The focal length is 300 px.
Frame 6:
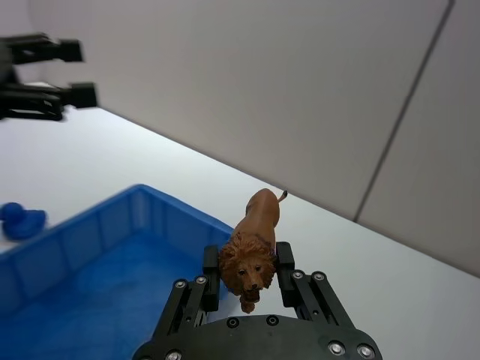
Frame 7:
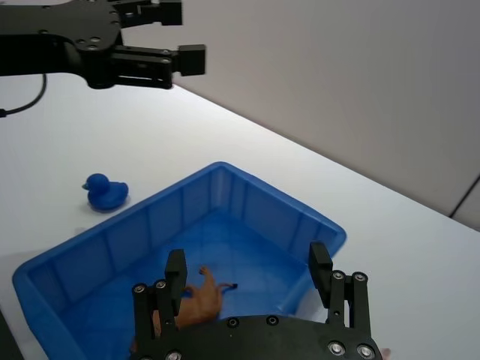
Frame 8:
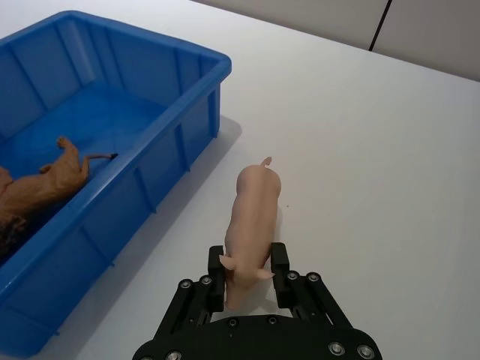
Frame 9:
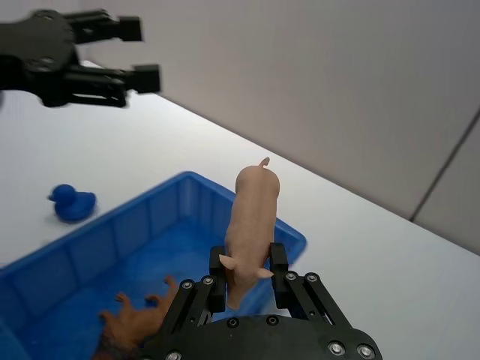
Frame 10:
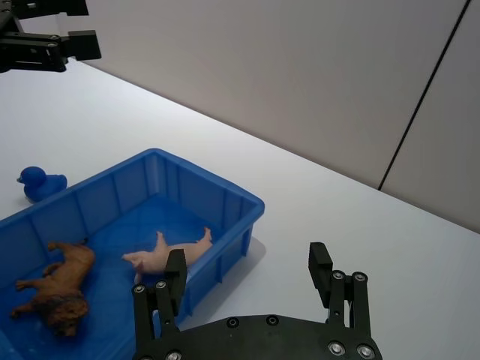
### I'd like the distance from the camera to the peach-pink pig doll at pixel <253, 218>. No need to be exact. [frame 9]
17 centimeters

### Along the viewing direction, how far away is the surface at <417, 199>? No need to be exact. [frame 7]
48 centimeters

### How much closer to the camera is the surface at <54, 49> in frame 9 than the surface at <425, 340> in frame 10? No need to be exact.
10 centimeters

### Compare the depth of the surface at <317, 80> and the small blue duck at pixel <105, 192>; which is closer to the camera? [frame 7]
the small blue duck at pixel <105, 192>

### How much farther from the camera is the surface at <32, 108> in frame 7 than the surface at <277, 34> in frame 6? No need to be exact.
11 centimeters

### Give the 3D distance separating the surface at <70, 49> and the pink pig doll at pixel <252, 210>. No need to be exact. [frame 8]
25 centimeters

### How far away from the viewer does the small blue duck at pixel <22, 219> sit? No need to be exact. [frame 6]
37 centimeters

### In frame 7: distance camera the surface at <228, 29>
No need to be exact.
59 centimeters

